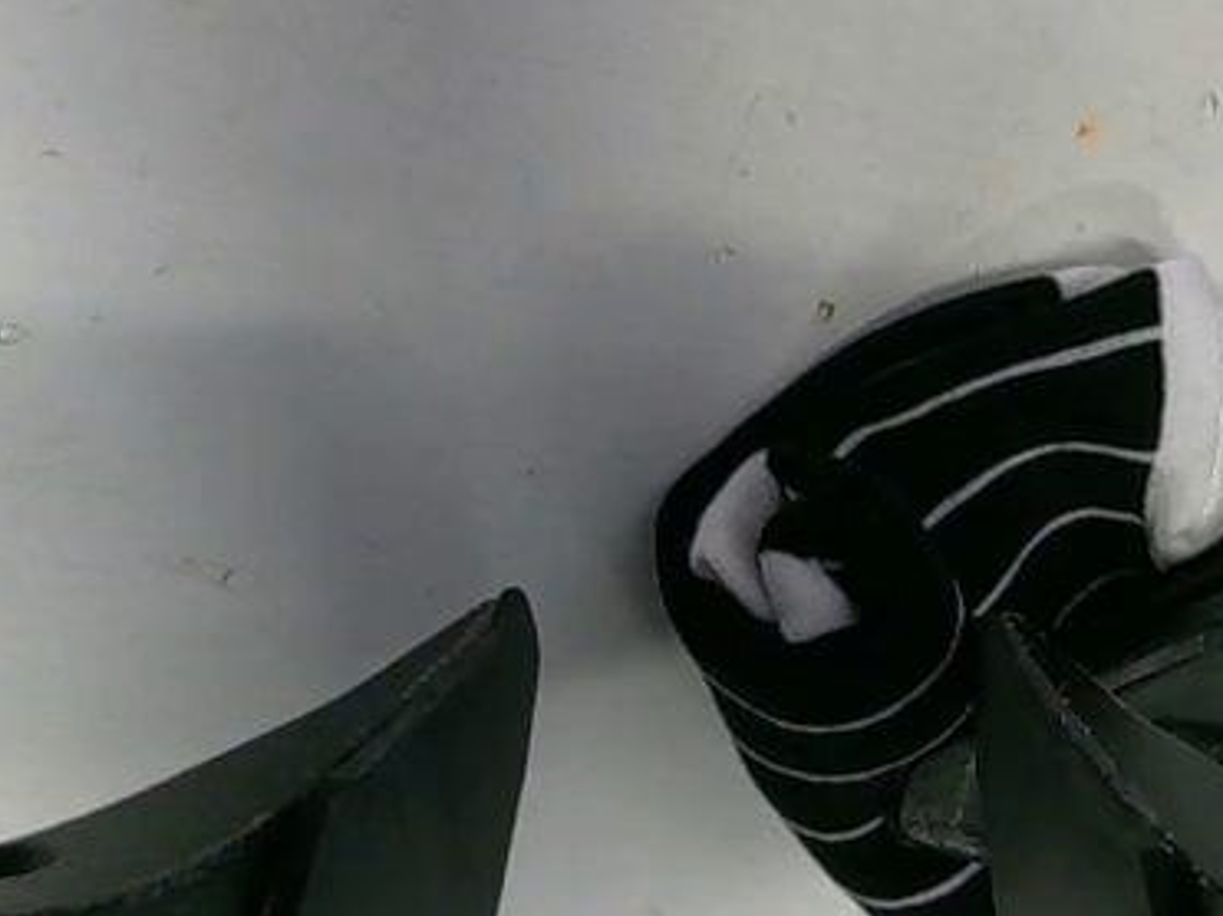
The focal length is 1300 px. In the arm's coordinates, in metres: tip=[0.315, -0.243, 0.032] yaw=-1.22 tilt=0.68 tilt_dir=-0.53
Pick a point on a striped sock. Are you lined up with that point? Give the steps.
Striped sock: pixel (891, 578)
Where the gripper would land if it went straight down: (693, 578)
Offset right in the picture ≈ 0.021 m
Offset up in the picture ≈ 0.001 m
Picture right, in the arm's axes = (cos(yaw), sin(yaw)) = (cos(-1.22), sin(-1.22)) = (0.344, -0.939)
Picture up, in the arm's axes = (-sin(yaw), cos(yaw)) = (0.939, 0.344)
Move = offset right × picture right + offset up × picture up = 0.021 × (0.344, -0.939) + 0.001 × (0.939, 0.344) = (0.008, -0.019) m
Goal = tip + move = (0.315, -0.243) + (0.008, -0.019) = (0.323, -0.262) m
Distance to move = √(0.008² + (-0.019)²) = 0.021 m
Lined up (within 0.02 m)? 0.021 ≥ 0.02, so no
